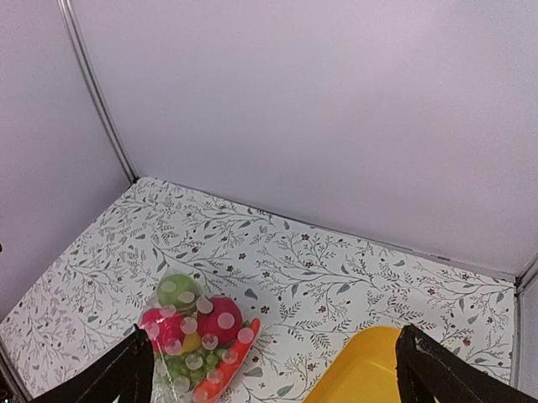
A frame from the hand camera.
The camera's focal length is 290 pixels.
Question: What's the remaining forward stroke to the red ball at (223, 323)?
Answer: 22.2 centimeters

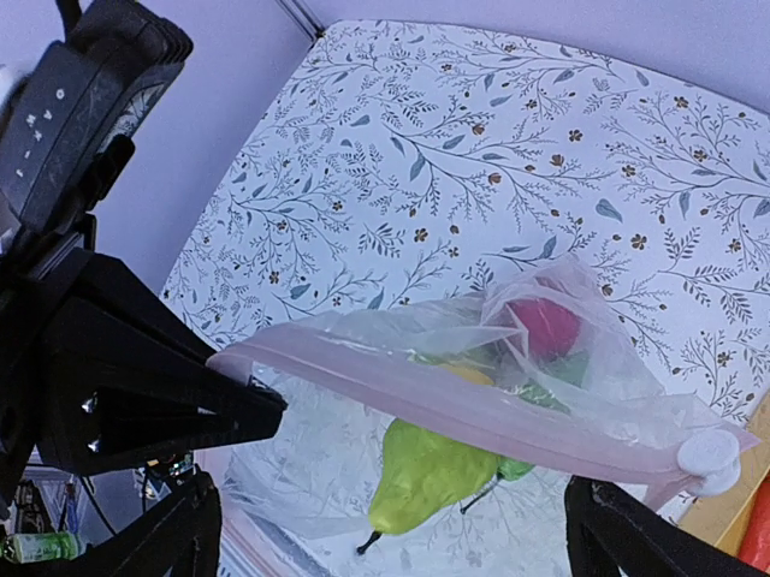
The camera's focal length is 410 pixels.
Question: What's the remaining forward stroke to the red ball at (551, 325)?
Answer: 23.9 centimeters

